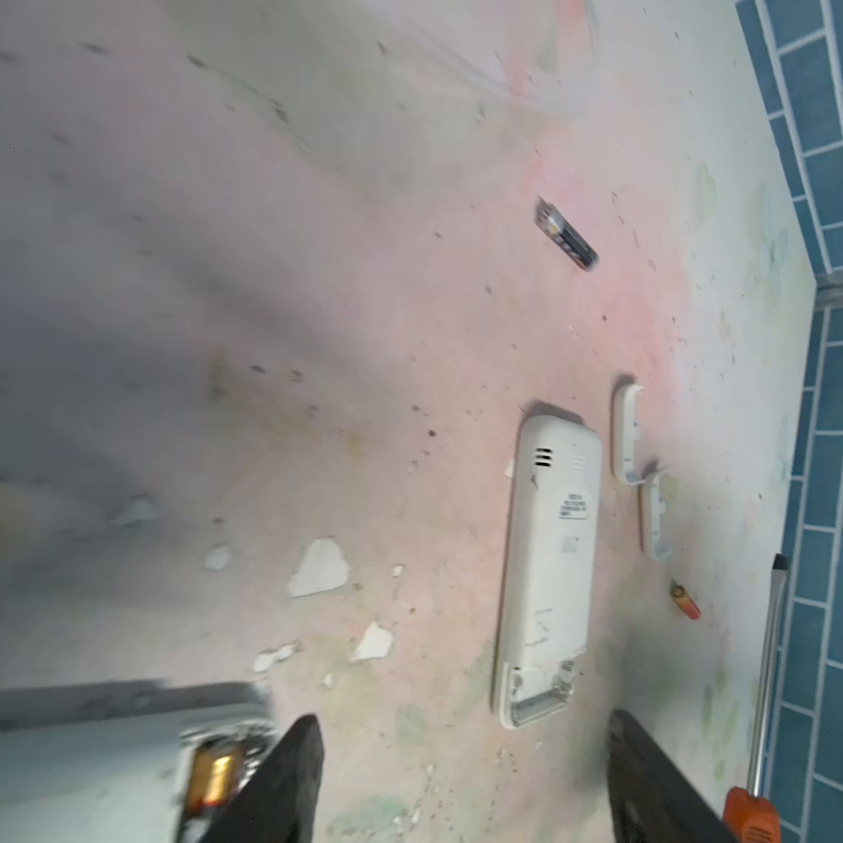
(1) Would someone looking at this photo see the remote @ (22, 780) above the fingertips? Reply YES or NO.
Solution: NO
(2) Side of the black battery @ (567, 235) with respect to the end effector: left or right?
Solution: right
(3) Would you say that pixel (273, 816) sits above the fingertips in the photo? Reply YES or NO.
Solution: NO
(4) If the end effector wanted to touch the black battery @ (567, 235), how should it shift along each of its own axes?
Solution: right: 5.4 cm, up: 7.6 cm, forward: 18.6 cm
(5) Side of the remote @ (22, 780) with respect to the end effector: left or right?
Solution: left
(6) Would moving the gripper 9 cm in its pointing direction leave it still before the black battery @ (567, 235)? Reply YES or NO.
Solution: YES
